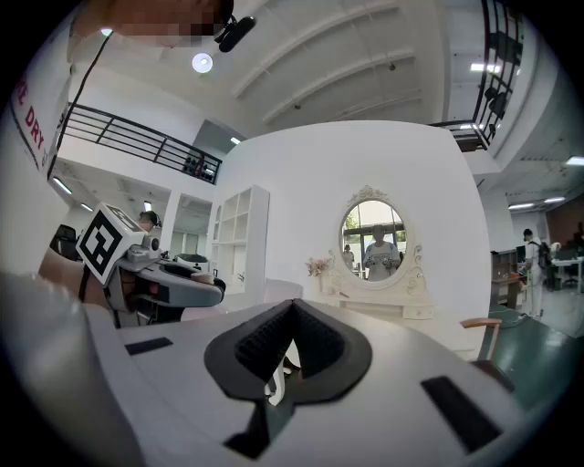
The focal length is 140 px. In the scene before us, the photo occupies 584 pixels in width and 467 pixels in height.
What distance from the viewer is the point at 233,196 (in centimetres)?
178.3

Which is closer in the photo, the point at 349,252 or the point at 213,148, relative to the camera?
the point at 349,252

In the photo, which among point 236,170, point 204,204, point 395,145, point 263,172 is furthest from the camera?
point 204,204

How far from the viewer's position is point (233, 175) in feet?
8.639

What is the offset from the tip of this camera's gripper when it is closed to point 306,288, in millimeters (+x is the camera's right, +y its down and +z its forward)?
(118, 441, 1025)

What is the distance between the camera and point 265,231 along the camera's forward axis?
1.597 m

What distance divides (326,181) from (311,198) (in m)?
0.204

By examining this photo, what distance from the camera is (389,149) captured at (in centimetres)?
88.5

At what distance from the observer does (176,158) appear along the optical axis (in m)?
2.755

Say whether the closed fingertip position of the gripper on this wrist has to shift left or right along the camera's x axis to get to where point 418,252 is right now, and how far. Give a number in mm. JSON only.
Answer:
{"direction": "right", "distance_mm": 786}

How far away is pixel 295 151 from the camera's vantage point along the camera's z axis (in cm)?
157.3

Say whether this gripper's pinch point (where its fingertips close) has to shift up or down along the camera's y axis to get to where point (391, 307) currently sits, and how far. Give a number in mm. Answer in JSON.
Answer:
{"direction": "down", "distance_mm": 434}

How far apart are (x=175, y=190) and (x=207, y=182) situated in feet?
2.704

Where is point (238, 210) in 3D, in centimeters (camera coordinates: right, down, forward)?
(-67.3, -26.1, 162.5)

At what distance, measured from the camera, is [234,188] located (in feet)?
8.057

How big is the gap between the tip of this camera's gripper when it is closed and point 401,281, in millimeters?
954

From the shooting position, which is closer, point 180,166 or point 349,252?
point 349,252

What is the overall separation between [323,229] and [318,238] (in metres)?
0.090

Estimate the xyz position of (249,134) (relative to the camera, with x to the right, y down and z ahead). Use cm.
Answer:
(-158.2, -351.9, 428.4)

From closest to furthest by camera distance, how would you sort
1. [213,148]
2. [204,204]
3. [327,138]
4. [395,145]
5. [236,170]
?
1. [395,145]
2. [327,138]
3. [236,170]
4. [204,204]
5. [213,148]

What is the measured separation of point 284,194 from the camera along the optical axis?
1532 mm

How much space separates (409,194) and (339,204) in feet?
1.717

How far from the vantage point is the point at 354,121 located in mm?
1130

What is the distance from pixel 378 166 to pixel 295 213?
0.857 meters

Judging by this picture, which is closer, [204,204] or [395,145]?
[395,145]

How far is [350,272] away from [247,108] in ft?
18.967

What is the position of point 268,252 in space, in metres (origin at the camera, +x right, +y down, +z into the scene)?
(-0.273, 0.234, 1.518)
